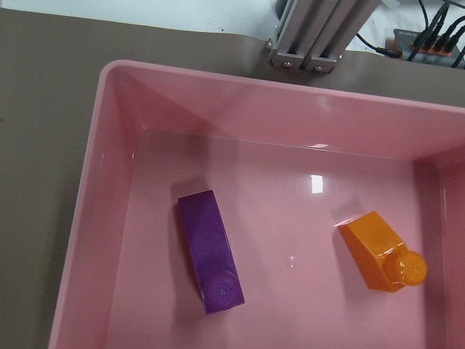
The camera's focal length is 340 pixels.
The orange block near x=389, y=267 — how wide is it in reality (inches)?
Roughly 1.8 in.
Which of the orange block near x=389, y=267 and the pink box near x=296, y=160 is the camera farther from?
The pink box, it's more distant.
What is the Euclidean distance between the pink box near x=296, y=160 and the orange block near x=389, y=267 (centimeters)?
My estimate is 12.5 cm.
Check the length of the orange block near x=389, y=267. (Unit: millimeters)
About 66 mm, I think.
